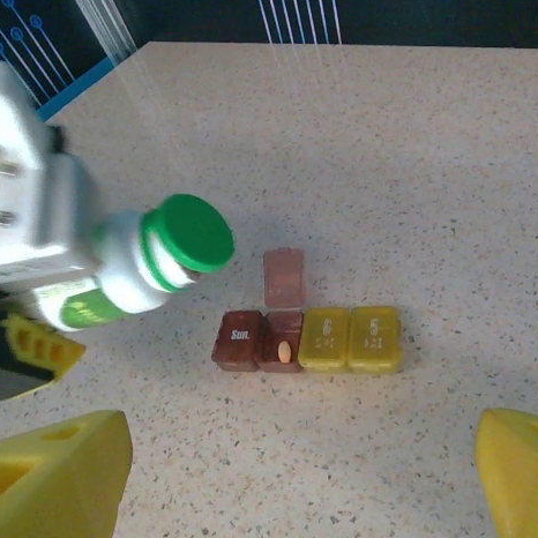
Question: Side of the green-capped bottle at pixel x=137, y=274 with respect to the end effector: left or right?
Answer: Left.

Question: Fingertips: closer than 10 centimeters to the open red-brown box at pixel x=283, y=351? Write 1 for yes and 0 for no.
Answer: 0

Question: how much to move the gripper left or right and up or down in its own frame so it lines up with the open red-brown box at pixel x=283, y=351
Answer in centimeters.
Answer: Left: 0.9 centimeters, down: 9.5 centimeters.

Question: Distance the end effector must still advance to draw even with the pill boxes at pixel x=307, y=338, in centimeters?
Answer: 15.9 centimeters.

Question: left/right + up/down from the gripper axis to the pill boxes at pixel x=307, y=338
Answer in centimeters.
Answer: Right: 0.6 centimeters, down: 9.0 centimeters.

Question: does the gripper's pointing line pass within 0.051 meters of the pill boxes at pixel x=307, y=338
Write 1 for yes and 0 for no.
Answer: 0

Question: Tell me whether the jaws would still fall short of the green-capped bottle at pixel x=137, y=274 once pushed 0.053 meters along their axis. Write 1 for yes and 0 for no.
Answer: 1

